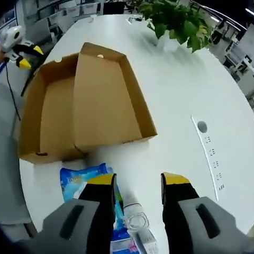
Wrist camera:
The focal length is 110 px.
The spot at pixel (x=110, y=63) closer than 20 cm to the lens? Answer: No.
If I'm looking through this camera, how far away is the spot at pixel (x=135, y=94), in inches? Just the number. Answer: 10.9
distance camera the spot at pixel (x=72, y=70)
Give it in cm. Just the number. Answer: 31.9
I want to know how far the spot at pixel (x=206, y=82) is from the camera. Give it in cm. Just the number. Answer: 37.9
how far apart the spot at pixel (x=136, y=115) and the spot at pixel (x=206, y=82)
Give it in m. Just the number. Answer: 0.385
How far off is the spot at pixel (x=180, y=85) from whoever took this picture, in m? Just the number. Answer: 0.352
